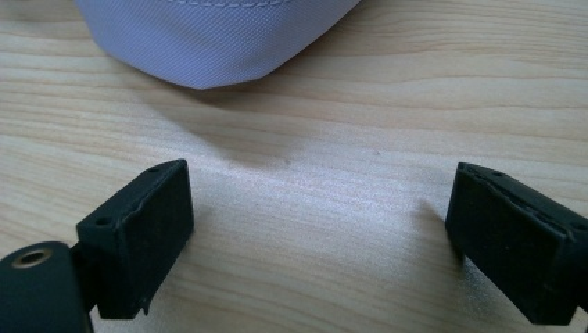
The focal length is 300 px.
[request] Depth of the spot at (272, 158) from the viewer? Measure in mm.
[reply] Looks like 111 mm.
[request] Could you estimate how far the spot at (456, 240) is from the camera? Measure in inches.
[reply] It's roughly 3.7 in from the lens.
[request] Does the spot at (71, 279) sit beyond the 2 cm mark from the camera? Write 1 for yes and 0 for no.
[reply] 1
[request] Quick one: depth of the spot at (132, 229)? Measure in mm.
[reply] 62 mm.
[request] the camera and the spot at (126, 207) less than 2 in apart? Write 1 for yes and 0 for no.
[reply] 0
